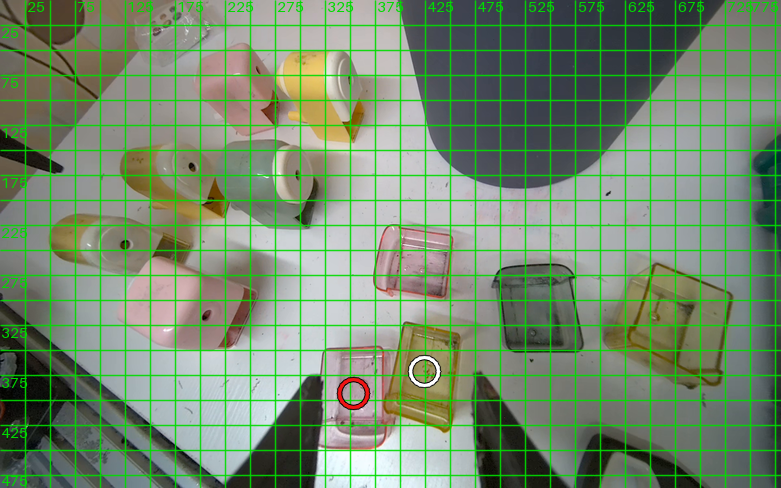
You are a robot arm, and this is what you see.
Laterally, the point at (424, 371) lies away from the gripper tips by 2 centimeters to the right.
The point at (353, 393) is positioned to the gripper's left.
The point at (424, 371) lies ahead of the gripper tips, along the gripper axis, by 9 centimeters.
